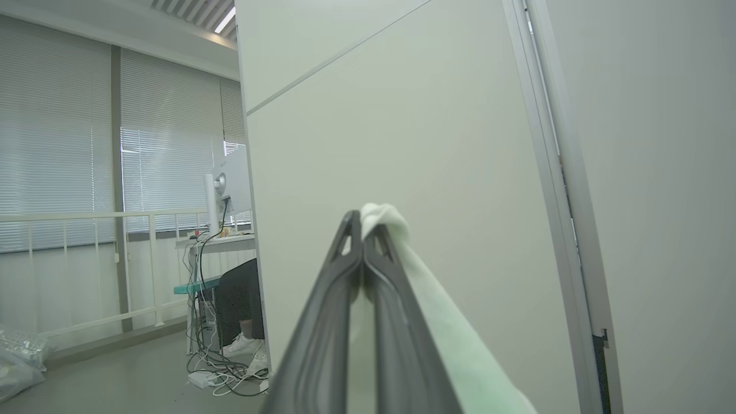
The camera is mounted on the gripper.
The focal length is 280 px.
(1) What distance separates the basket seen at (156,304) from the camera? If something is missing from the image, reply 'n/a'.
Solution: n/a
